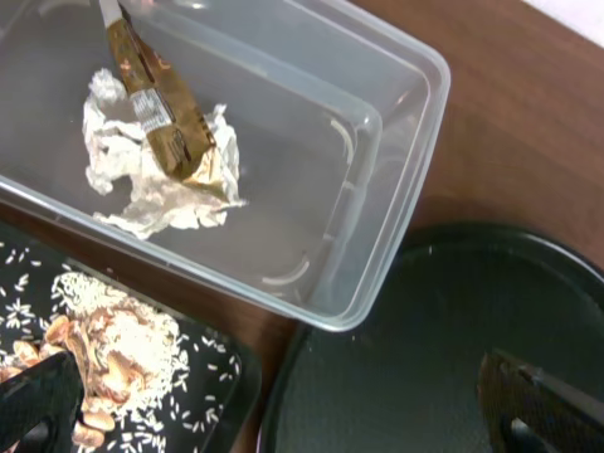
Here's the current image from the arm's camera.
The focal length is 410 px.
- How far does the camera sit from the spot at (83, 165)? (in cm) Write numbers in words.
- Thirty centimetres.
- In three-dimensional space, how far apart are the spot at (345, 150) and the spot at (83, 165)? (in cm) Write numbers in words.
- Twenty-one centimetres.
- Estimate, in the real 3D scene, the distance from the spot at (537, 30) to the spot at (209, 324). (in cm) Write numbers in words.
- Forty-three centimetres.
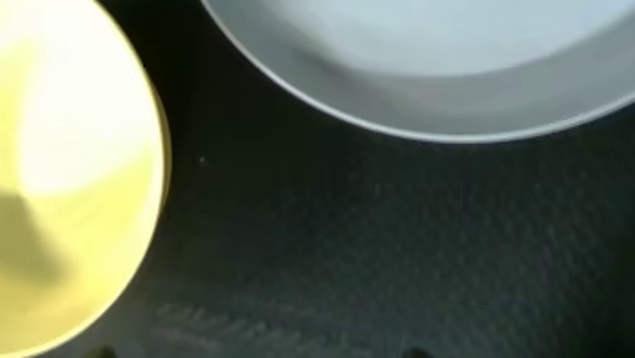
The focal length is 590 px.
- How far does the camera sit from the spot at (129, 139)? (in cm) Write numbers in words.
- Twenty centimetres.
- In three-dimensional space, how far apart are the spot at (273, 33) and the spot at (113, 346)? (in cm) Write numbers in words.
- Twelve centimetres.
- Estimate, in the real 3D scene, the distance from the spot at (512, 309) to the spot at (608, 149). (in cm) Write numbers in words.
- Six centimetres.
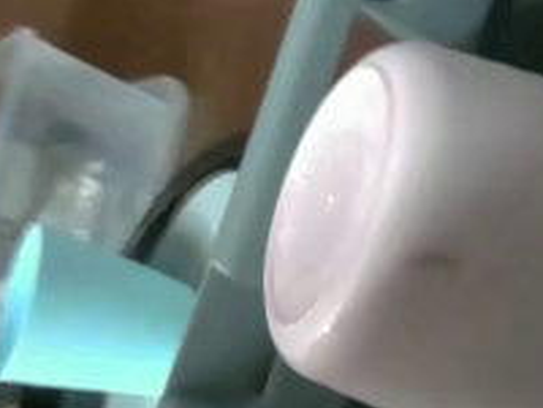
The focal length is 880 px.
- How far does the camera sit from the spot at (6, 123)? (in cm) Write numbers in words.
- Fifty-three centimetres.
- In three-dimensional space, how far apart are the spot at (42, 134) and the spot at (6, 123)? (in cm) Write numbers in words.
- Two centimetres.
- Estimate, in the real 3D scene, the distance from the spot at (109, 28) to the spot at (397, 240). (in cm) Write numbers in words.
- Seventy-nine centimetres.
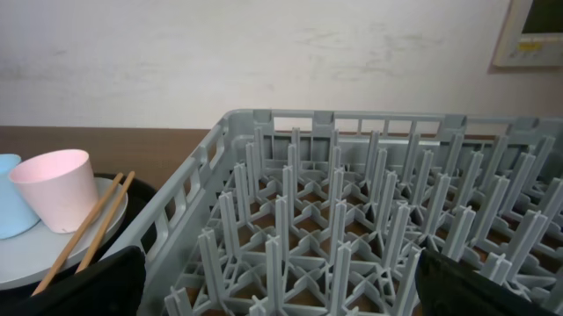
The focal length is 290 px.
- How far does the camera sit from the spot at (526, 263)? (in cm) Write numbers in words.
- Twenty-eight centimetres.
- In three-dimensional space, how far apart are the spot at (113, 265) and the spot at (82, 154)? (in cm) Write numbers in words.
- Thirty-three centimetres.
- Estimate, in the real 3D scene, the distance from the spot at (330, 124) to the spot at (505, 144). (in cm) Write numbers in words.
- Twenty-four centimetres.
